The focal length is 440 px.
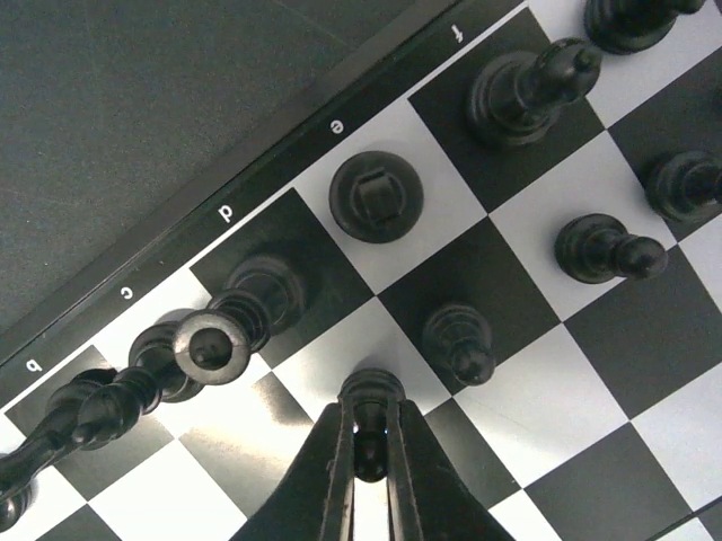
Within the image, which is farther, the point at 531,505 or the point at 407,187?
the point at 531,505

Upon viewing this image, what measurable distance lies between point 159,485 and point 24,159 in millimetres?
93

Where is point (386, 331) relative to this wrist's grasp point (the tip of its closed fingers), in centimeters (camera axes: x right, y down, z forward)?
(0.4, -1.9, 1.0)

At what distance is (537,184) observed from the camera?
99 millimetres

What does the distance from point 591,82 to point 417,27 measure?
43 mm

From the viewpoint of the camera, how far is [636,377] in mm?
106

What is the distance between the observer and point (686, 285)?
0.102 metres

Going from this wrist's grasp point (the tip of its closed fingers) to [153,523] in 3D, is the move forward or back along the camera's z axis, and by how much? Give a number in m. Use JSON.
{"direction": "forward", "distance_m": 0.020}

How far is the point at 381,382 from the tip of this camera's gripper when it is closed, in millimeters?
11

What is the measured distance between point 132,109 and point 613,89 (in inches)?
4.52

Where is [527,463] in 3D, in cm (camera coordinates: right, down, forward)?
(4.3, 4.8, 11.1)

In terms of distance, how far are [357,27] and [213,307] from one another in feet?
0.254

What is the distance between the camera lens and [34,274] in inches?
4.74

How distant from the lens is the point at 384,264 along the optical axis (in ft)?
0.336

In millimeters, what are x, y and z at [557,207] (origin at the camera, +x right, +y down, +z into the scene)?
(46, -15, 99)

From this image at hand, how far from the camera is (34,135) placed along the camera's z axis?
0.114 meters

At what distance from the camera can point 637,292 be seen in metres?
0.102

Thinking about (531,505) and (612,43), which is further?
(531,505)

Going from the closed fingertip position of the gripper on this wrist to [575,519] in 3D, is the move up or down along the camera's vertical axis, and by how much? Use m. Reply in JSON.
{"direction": "down", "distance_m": 0.031}

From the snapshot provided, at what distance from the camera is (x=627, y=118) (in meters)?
0.096

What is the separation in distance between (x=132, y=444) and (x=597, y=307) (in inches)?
4.72

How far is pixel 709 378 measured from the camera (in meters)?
0.106

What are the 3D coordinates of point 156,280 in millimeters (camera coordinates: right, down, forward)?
(-47, 2, 104)

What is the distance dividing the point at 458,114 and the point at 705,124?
54mm
